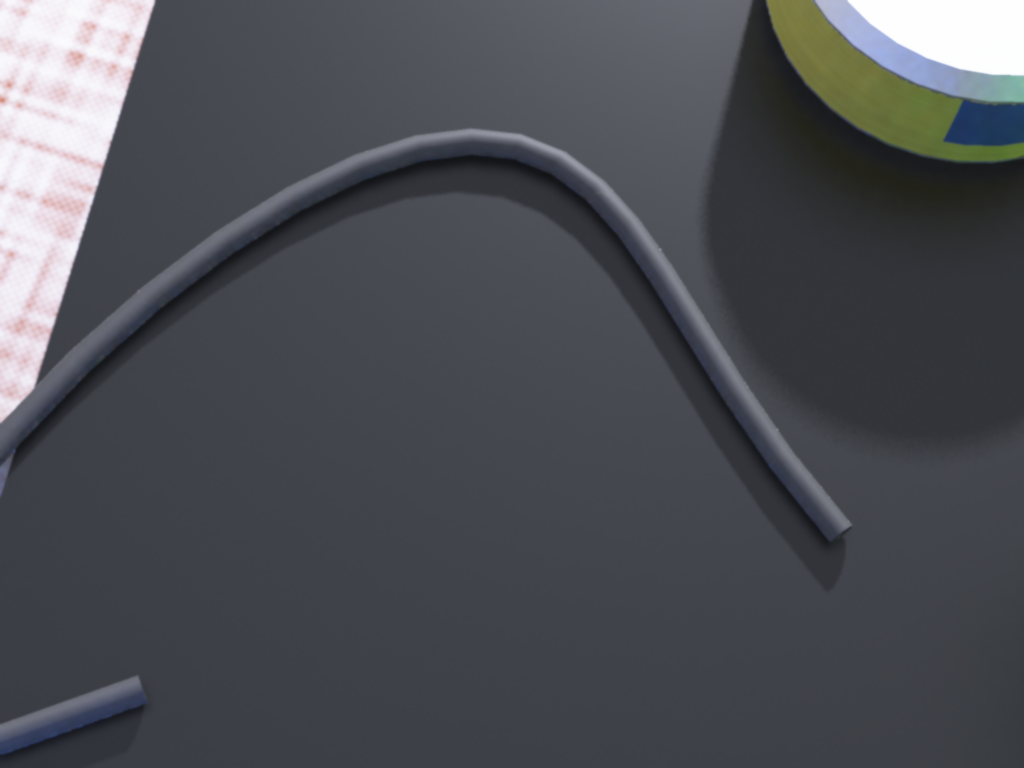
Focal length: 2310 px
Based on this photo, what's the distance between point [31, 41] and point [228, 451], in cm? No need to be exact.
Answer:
10 cm.
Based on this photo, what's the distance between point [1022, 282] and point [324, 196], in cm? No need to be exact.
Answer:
15 cm.
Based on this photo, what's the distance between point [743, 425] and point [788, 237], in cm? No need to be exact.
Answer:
4 cm.
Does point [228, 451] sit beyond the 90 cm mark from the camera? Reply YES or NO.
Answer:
NO.
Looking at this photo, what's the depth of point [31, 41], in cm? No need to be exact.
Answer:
49 cm.
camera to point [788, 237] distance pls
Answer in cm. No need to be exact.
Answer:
48 cm.
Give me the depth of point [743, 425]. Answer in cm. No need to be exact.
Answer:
46 cm.
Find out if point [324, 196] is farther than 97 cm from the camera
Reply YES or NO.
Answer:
NO.
